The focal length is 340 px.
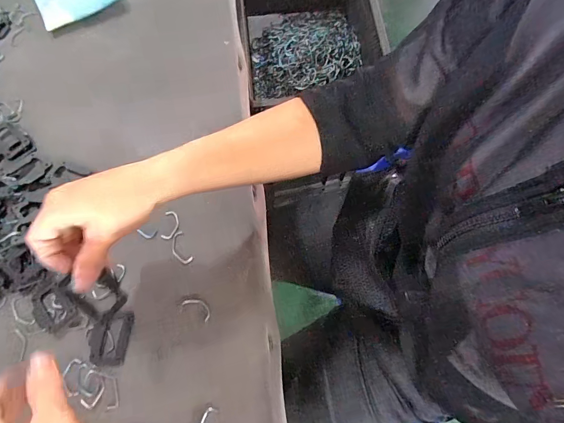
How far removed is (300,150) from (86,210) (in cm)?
18.6

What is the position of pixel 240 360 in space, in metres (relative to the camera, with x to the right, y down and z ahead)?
(-0.042, 0.154, 0.348)

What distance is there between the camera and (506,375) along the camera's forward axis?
0.21 meters

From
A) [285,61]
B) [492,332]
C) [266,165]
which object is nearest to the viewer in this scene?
[492,332]

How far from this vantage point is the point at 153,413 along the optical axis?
0.33 meters

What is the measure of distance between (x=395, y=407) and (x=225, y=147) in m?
0.40

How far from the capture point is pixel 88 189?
0.863 ft

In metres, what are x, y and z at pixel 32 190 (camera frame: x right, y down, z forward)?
(-0.296, -0.025, 0.400)

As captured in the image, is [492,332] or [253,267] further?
[253,267]

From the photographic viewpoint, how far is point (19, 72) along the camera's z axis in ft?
1.57

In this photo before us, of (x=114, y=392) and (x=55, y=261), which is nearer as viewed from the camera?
(x=55, y=261)

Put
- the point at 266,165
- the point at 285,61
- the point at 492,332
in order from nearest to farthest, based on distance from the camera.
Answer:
the point at 492,332 < the point at 266,165 < the point at 285,61

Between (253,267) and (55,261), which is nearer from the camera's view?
(55,261)

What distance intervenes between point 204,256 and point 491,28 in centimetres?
32.1

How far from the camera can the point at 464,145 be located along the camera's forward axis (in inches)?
9.34

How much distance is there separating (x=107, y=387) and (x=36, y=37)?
1.620 ft

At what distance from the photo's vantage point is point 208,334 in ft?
1.15

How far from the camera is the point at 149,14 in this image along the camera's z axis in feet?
1.77

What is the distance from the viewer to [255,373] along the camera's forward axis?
34.5 centimetres

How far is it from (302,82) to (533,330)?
0.55 metres

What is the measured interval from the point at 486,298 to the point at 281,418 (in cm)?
22.4

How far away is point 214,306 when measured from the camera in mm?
361

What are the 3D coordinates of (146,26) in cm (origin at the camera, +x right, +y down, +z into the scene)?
(-21.8, -29.8, 54.1)
